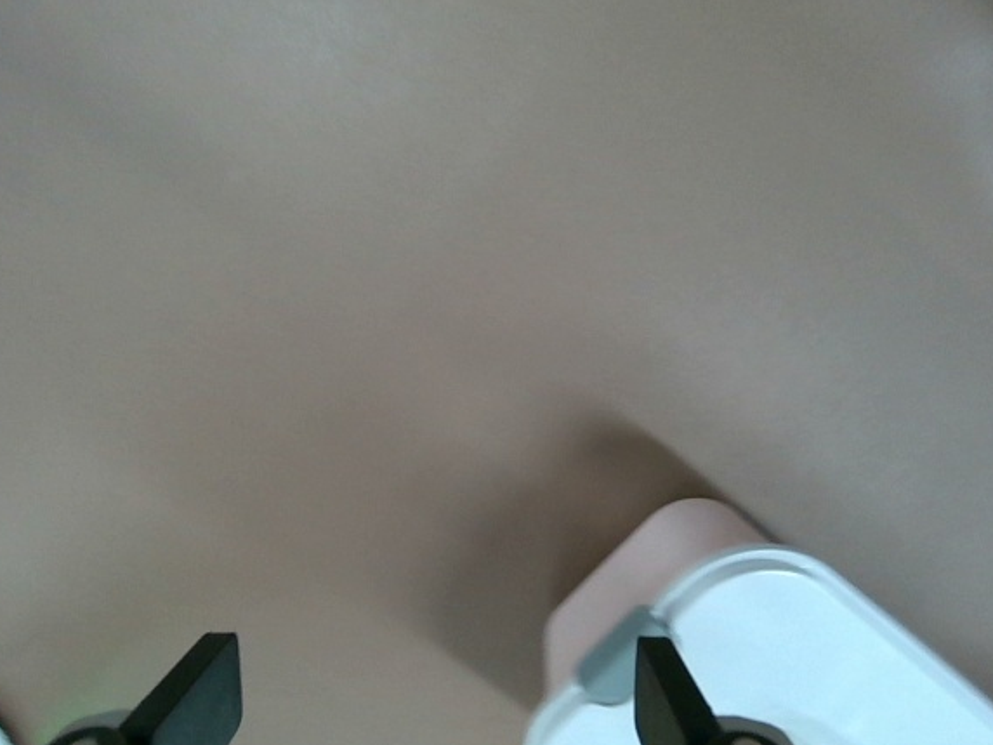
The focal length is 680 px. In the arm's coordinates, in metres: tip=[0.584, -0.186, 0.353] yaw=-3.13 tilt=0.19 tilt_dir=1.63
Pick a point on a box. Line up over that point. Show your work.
Box: at (822, 690)
Where the gripper would land: (460, 370)
Gap right in the image ≈ 0.219 m
Gap up in the image ≈ -0.174 m
Image right, in the arm's axes = (cos(yaw), sin(yaw)) = (cos(-3.13), sin(-3.13)) = (-1.000, -0.012)
Image up, in the arm's axes = (-sin(yaw), cos(yaw)) = (0.012, -1.000)
Move = gap right · image right + gap up · image up = 0.219 · (-1.000, -0.012) + (-0.174) · (0.012, -1.000) = (-0.221, 0.171) m
Goal = tip + move = (0.584, -0.186) + (-0.221, 0.171) = (0.363, -0.015) m
Distance to move = √((-0.221)² + 0.171²) = 0.279 m
Lined up before moving (within 0.02 m)? 0.279 ≥ 0.02, so no
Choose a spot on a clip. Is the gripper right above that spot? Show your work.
Clip: at (613, 653)
Where the gripper would land: (460, 370)
Gap right in the image ≈ 0.089 m
Gap up in the image ≈ -0.144 m
Image right, in the arm's axes = (cos(yaw), sin(yaw)) = (cos(-3.13), sin(-3.13)) = (-1.000, -0.012)
Image up, in the arm's axes = (-sin(yaw), cos(yaw)) = (0.012, -1.000)
Move = gap right · image right + gap up · image up = 0.089 · (-1.000, -0.012) + (-0.144) · (0.012, -1.000) = (-0.091, 0.143) m
Goal = tip + move = (0.584, -0.186) + (-0.091, 0.143) = (0.493, -0.043) m
Distance to move = √((-0.091)² + 0.143²) = 0.169 m
Lined up (within 0.02 m)? 0.169 ≥ 0.02, so no
